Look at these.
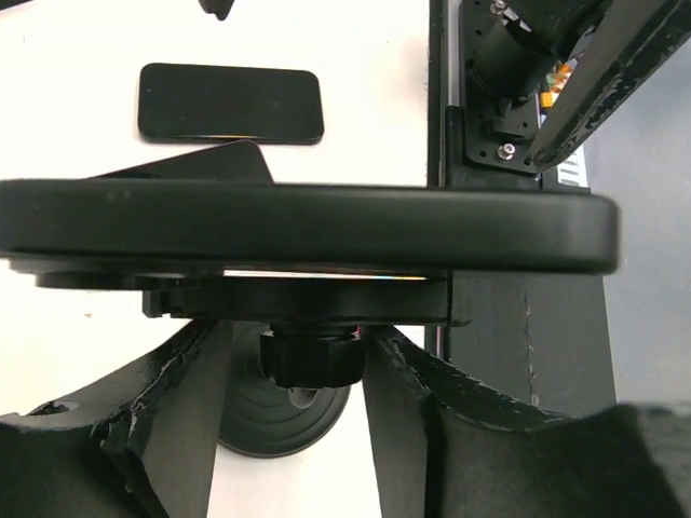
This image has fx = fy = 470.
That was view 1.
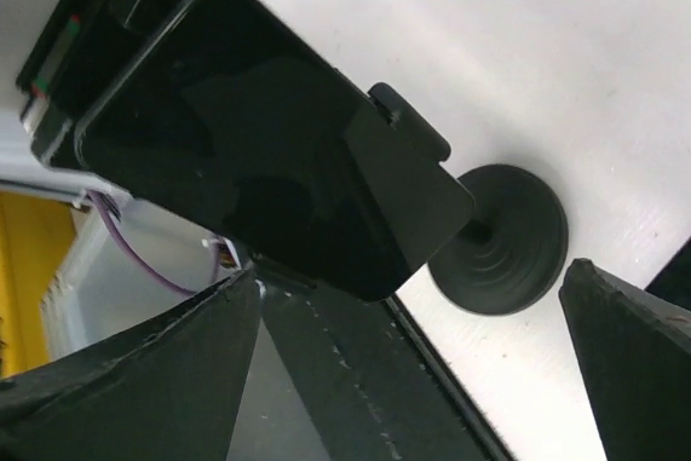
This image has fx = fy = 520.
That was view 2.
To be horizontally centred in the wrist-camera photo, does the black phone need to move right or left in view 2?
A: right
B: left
A
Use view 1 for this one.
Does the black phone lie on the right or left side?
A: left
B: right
A
